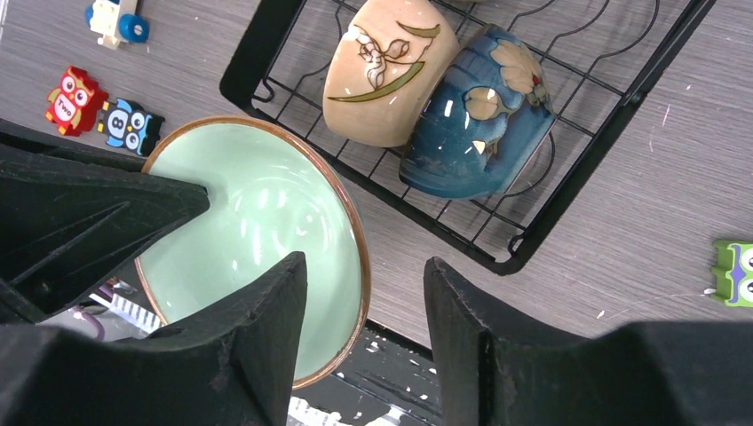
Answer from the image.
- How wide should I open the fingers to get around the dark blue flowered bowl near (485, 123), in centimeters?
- 7 centimeters
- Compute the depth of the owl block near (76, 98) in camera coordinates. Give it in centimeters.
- 43 centimeters
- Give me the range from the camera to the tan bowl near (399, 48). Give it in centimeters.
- 24 centimeters
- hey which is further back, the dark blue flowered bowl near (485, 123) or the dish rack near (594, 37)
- the dish rack
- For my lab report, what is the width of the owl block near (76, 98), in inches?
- 2 inches
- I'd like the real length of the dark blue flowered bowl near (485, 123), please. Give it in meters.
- 0.10 meters
